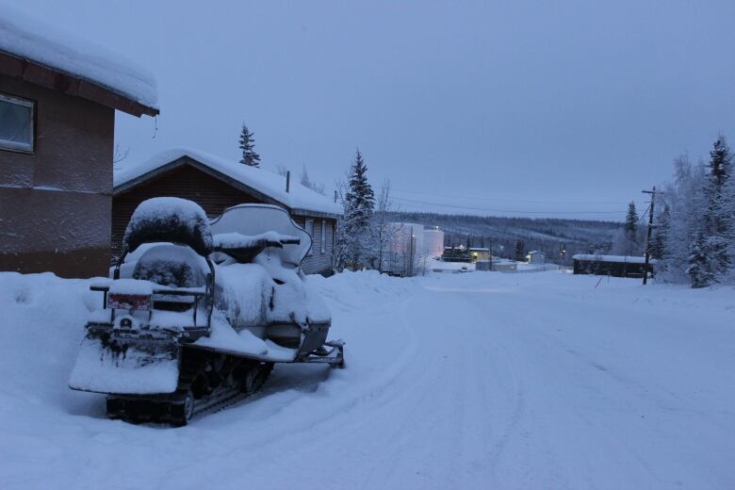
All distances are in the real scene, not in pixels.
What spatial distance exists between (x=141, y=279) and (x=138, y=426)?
1261mm

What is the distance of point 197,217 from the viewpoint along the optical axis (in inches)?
192

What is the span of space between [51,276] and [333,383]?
11.1 ft

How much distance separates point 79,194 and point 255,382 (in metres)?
4.35

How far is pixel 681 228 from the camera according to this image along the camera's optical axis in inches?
1647

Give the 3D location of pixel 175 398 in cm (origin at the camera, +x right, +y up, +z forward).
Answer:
(-158, -126, 444)

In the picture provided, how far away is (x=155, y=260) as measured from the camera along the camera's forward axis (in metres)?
4.91

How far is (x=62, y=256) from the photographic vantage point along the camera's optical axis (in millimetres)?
7840

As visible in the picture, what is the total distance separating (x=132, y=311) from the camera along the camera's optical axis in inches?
173

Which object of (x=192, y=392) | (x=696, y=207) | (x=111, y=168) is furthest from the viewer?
(x=696, y=207)

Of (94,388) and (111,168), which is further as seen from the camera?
(111,168)

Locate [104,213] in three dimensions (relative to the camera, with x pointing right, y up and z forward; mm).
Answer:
(-4251, 509, 8711)

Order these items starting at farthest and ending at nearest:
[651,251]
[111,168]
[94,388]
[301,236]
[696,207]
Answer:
1. [651,251]
2. [696,207]
3. [111,168]
4. [301,236]
5. [94,388]

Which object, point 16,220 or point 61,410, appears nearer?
point 61,410

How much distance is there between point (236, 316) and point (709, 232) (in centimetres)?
4380

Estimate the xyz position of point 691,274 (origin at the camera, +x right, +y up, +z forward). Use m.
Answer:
(24.48, -2.24, 40.81)

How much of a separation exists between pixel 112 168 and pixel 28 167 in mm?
1639

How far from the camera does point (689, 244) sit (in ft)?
135

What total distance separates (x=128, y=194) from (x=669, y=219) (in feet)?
141

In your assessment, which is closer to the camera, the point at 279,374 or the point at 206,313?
the point at 206,313

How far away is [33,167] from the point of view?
7.47 metres

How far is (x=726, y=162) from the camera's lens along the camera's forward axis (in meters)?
40.7

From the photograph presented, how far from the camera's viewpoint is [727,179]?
120 ft
